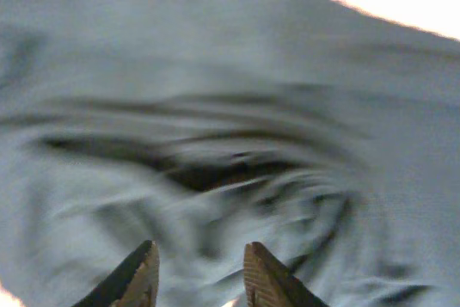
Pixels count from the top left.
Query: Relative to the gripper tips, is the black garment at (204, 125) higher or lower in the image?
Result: Higher
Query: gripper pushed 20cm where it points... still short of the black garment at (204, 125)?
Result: Nope
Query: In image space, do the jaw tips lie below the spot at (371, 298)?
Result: Nope
